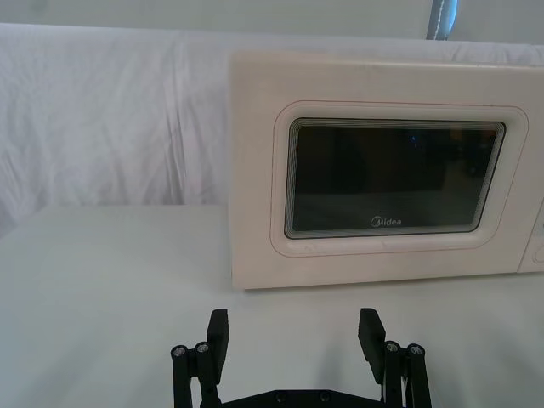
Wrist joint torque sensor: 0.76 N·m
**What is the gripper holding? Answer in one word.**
Nothing

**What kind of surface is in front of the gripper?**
A plain white tabletop

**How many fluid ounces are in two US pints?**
There are 32 US fluid ounces in two US pints.

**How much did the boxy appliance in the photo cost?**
Can't tell from the photo

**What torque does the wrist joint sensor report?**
0.76 N·m

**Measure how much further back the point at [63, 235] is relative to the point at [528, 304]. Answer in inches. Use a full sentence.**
The offset in depth of the point at [63, 235] relative to the point at [528, 304] is 4.7 inches.

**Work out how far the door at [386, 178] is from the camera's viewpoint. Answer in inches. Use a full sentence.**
The door at [386, 178] sits 13.8 inches from the camera.

